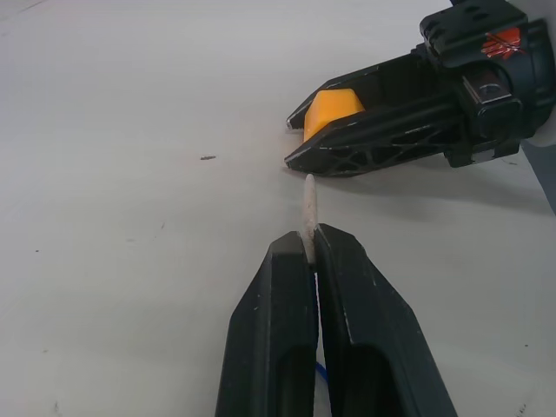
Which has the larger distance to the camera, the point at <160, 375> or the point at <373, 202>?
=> point at <373, 202>
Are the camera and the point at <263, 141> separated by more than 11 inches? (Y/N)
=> N
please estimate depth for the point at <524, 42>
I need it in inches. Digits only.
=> 4.8
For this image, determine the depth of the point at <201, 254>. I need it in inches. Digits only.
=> 5.3
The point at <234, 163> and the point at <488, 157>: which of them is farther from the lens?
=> point at <234, 163>
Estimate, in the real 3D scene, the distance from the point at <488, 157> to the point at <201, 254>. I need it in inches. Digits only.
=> 4.9
